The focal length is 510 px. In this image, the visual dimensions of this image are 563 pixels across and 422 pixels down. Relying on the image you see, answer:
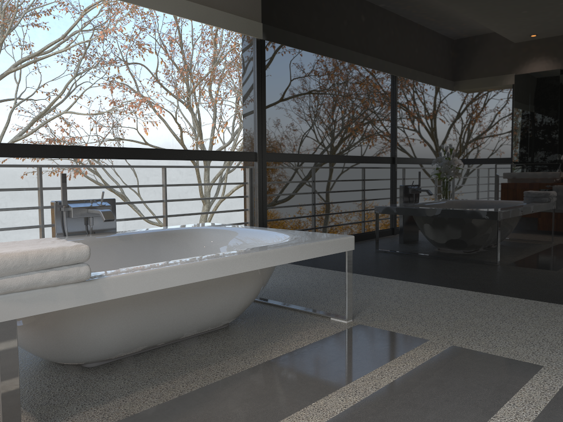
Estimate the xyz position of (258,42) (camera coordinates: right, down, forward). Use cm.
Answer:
(-22, -165, 496)

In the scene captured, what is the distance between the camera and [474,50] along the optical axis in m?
3.59

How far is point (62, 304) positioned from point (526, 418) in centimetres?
165

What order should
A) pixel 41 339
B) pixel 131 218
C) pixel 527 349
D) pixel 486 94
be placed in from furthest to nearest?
pixel 131 218
pixel 486 94
pixel 527 349
pixel 41 339

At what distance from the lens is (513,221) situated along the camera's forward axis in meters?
3.49

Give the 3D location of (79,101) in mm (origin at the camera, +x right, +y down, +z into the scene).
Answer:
(-2084, -1134, 5255)

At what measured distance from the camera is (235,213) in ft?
22.5

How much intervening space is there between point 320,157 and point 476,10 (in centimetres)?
171

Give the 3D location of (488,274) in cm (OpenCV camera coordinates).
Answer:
(148, 46, 362)

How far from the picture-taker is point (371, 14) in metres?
4.13

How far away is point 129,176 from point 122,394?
152 inches

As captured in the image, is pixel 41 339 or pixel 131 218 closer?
pixel 41 339

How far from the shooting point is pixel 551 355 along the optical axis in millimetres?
2398

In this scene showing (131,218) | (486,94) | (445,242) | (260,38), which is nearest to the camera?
(486,94)

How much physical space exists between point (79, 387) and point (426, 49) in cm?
324

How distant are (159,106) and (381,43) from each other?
11.6 metres

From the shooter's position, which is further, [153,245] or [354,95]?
[354,95]

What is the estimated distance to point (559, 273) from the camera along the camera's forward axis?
331cm

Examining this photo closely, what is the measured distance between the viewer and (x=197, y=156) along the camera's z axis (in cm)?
449

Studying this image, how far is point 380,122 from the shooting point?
13.6 feet

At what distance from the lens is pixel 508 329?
9.17 ft

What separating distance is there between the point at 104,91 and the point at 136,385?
4.08m
